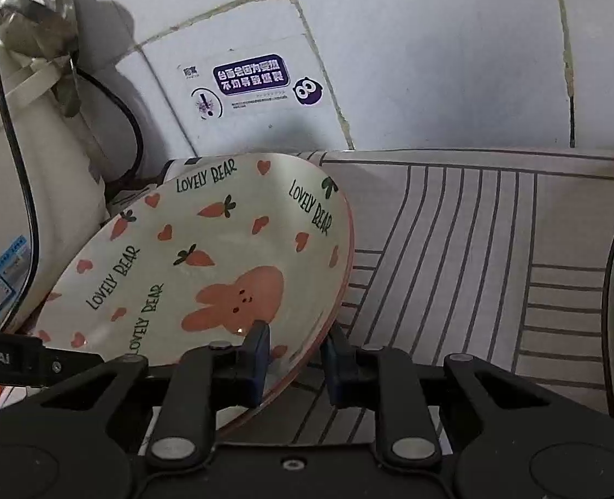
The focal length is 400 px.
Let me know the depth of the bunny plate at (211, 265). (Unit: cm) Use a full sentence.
The camera sees the bunny plate at (211, 265) at a depth of 23.0 centimeters.
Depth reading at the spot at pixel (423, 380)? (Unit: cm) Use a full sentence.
The camera sees the spot at pixel (423, 380) at a depth of 8.8 centimeters.
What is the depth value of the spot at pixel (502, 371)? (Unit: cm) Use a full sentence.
As far as I can tell, the spot at pixel (502, 371) is 8.3 centimeters from the camera.
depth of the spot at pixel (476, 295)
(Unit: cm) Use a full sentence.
The spot at pixel (476, 295) lies at roughly 15.8 centimeters from the camera.
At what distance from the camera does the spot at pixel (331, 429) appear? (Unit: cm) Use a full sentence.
The range from the camera to the spot at pixel (331, 429) is 13.9 centimeters.
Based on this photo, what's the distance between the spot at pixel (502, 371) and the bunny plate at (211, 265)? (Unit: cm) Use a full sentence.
The segment joining the spot at pixel (502, 371) and the bunny plate at (211, 265) has a length of 17.9 centimeters.
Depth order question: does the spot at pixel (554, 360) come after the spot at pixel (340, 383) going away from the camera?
Yep
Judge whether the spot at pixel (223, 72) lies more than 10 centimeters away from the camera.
Yep
